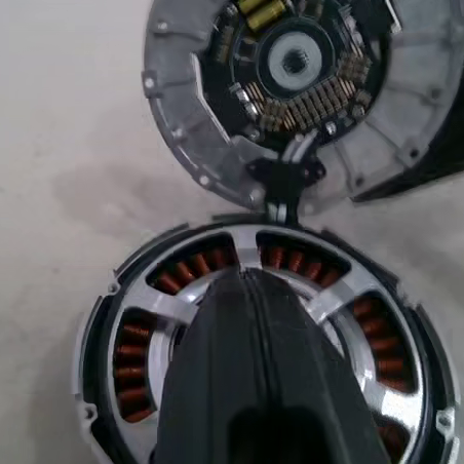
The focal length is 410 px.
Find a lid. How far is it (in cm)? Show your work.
Position in the image: (250, 79)
Endpoints: (151, 106), (450, 106)
Span in pixels = 450 - 151 = 299 px
True span ≈ 8.0 cm
Distance from the camera = focal length * true span / span in pixels = 410 * 8.0 / 299 = 11.0 cm
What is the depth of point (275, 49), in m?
0.109
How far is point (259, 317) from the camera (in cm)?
7.0
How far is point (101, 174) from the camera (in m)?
0.172
